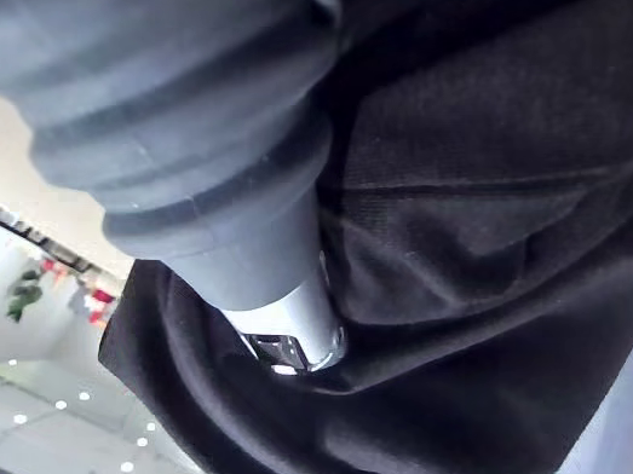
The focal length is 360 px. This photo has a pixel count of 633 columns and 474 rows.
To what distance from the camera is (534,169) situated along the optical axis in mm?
72

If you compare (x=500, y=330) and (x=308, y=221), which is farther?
(x=500, y=330)

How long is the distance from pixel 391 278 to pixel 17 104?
0.072 m

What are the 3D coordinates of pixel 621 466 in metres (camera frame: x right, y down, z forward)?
(0.209, 0.157, 0.248)

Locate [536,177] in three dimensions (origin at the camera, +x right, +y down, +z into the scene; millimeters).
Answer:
(42, -11, 72)

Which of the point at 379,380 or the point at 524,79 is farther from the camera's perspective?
the point at 379,380

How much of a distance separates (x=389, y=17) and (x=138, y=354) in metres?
0.101

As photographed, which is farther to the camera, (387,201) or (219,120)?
(387,201)

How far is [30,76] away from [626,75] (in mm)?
90

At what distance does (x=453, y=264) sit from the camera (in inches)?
3.10

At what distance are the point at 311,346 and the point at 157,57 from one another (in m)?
0.072

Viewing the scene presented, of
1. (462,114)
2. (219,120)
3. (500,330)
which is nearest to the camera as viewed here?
(219,120)

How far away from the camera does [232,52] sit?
4.5cm

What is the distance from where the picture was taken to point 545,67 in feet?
0.218

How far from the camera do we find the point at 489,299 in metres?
0.085

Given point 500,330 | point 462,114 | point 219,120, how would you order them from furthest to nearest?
point 500,330
point 462,114
point 219,120

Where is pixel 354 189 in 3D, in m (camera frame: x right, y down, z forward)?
(0.008, -0.010, 0.074)

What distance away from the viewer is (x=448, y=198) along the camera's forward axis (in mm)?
72

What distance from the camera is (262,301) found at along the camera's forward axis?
0.077 m

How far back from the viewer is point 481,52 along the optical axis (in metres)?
0.068

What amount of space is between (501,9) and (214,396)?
10.8 centimetres

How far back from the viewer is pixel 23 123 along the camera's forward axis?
31.9 cm

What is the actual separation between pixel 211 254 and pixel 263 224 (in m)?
0.011
